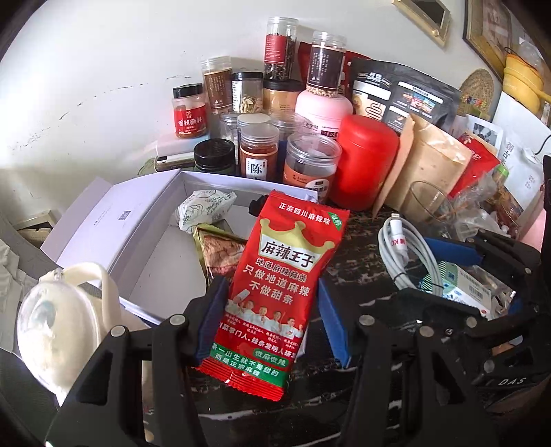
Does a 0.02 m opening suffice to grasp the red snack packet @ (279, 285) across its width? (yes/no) No
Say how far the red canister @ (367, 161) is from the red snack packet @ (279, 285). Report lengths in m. 0.30 m
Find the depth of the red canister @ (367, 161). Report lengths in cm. 33 cm
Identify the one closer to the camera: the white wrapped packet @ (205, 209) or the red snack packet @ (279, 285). The red snack packet
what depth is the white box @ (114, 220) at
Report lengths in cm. 29 cm
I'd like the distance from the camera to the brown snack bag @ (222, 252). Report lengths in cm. 25 cm
